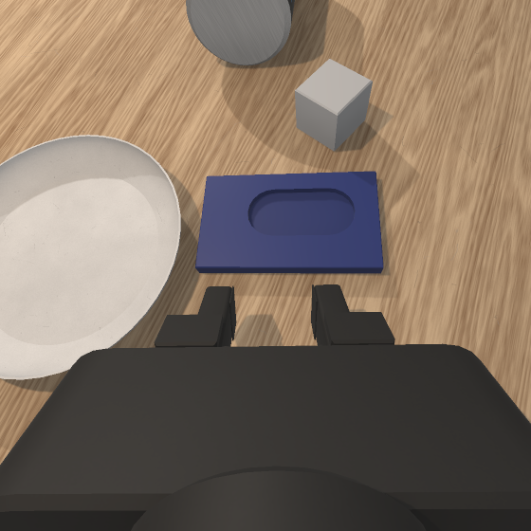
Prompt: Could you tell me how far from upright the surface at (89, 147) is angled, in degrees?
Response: 45

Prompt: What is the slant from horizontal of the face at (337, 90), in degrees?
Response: 0

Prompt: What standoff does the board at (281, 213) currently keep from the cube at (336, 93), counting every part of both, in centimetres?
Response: 2.3

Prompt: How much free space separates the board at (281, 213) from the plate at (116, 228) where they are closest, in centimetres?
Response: 1.2

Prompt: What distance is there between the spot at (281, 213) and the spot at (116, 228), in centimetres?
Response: 11.0

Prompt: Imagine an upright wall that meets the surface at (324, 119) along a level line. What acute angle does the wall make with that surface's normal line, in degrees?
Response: 90

